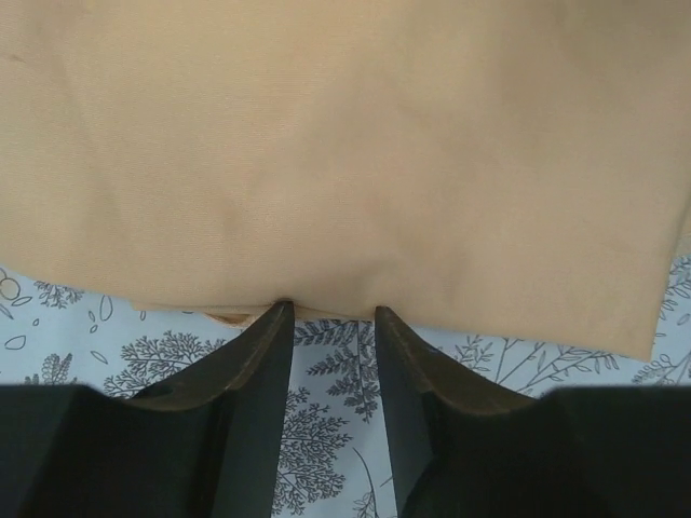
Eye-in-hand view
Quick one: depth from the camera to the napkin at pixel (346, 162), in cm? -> Approximately 14.3 centimetres
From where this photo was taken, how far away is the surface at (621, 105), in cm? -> Approximately 14.4 centimetres
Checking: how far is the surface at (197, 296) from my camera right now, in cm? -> Approximately 15.2 centimetres
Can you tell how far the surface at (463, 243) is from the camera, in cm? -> Approximately 15.1 centimetres
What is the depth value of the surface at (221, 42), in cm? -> Approximately 13.7 centimetres
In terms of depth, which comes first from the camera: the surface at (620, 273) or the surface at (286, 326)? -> The surface at (286, 326)
